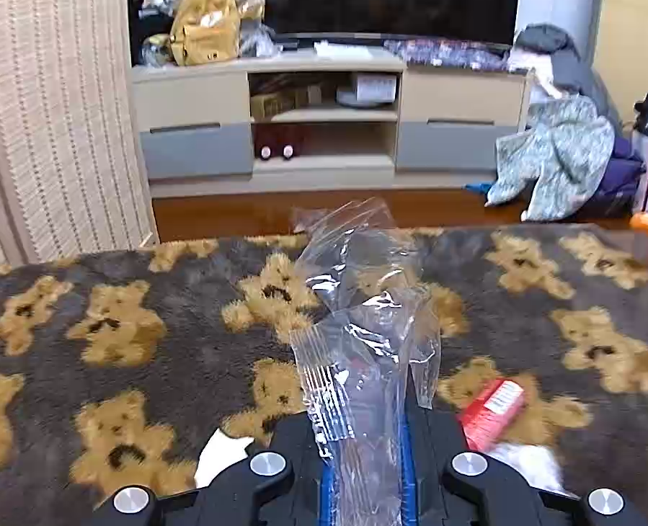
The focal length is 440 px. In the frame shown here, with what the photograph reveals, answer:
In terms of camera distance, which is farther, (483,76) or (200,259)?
(483,76)

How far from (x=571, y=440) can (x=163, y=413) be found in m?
0.327

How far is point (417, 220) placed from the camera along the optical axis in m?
1.484

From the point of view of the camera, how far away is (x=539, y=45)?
1.565m

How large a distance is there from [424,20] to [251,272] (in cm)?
157.2

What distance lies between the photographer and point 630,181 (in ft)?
4.342

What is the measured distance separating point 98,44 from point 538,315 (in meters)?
0.954

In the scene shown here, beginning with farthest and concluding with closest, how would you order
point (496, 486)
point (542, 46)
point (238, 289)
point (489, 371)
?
point (542, 46) > point (238, 289) > point (489, 371) > point (496, 486)

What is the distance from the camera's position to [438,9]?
61.94 inches

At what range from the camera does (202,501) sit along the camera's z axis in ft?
0.222

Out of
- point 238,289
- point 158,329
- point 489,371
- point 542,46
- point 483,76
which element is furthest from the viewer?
point 542,46

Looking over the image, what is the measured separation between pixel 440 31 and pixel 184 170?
1.160 meters

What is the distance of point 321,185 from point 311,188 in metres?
0.036

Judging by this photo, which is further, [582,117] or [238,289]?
[582,117]

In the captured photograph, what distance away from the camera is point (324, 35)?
160.3cm

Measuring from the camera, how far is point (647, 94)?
1.319 metres

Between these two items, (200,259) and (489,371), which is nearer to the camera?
(489,371)

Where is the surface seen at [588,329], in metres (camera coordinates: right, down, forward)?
(0.269, 0.069, 0.393)

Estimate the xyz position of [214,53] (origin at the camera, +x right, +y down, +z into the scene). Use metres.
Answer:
(-0.380, -0.694, 1.338)

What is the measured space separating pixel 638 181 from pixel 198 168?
5.400ft

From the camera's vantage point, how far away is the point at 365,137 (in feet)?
5.316

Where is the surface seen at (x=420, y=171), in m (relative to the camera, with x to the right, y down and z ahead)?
(0.351, -0.336, 1.580)

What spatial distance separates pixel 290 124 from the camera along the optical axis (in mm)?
1557
